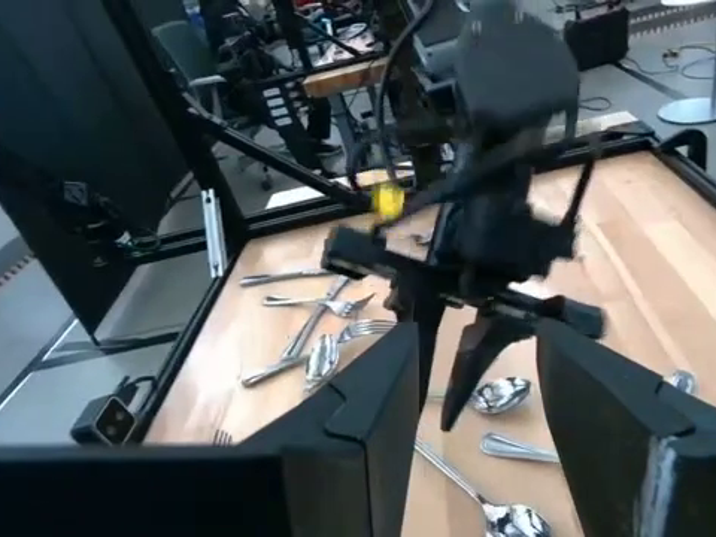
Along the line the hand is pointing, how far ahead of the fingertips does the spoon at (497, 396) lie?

27.5 centimetres

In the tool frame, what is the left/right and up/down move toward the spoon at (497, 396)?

4.8 centimetres right / 21.0 centimetres down

